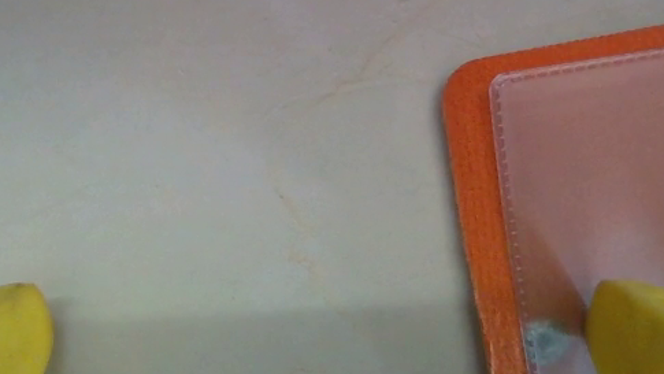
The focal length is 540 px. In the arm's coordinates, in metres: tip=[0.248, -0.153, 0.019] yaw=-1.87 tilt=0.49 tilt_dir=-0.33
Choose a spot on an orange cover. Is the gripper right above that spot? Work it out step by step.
Orange cover: pixel (466, 96)
Spot straight below the gripper: (315, 301)
Gap right in the picture: about 0.028 m
Gap up in the picture: about 0.038 m
Picture right, in the arm's axes = (cos(yaw), sin(yaw)) = (cos(-1.87), sin(-1.87)) = (-0.295, -0.956)
Picture up, in the arm's axes = (-sin(yaw), cos(yaw)) = (0.956, -0.295)
Move = gap right * picture right + gap up * picture up = 0.028 * (-0.295, -0.956) + 0.038 * (0.956, -0.295) = (0.028, -0.038) m
Goal = tip + move = (0.248, -0.153) + (0.028, -0.038) = (0.276, -0.191) m
Length of the move = sqrt(0.028^2 + (-0.038)^2) = 0.047 m
Lined up (within 0.02 m)? 0.047 >= 0.02, so no
